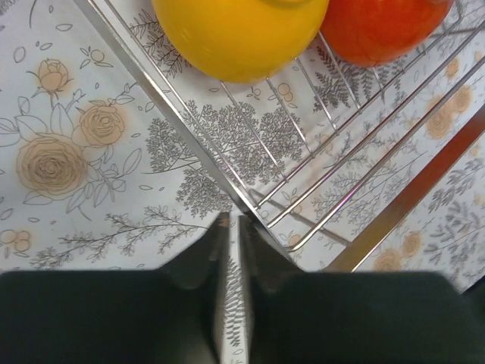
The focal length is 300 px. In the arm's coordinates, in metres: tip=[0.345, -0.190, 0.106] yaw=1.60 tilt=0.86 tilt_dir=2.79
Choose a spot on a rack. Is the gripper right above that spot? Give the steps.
Rack: at (251, 200)
Going straight down, the gripper lands at: (190, 198)
Offset right in the picture ≈ 0.051 m
Offset up in the picture ≈ -0.003 m
Picture right, in the arm's axes = (cos(yaw), sin(yaw)) = (cos(1.60), sin(1.60)) = (-0.029, 1.000)
Picture up, in the arm's axes = (-sin(yaw), cos(yaw)) = (-1.000, -0.029)
Move = offset right × picture right + offset up × picture up = 0.051 × (-0.029, 1.000) + (-0.003) × (-1.000, -0.029) = (0.002, 0.051) m
Goal = tip + move = (0.345, -0.190) + (0.002, 0.051) = (0.347, -0.139) m
Length of the move = √(0.002² + 0.051²) = 0.051 m
Lined up (within 0.02 m)? 0.051 ≥ 0.02, so no
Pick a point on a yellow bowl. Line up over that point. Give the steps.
Yellow bowl: at (239, 41)
Going straight down, the gripper lands at: (190, 198)
Offset right in the picture ≈ 0.009 m
Offset up in the picture ≈ 0.094 m
Picture right, in the arm's axes = (cos(yaw), sin(yaw)) = (cos(1.60), sin(1.60)) = (-0.029, 1.000)
Picture up, in the arm's axes = (-sin(yaw), cos(yaw)) = (-1.000, -0.029)
Move = offset right × picture right + offset up × picture up = 0.009 × (-0.029, 1.000) + 0.094 × (-1.000, -0.029) = (-0.094, 0.006) m
Goal = tip + move = (0.345, -0.190) + (-0.094, 0.006) = (0.251, -0.184) m
Length of the move = √((-0.094)² + 0.006²) = 0.094 m
Already lined up (within 0.02 m)? 0.094 ≥ 0.02, so no
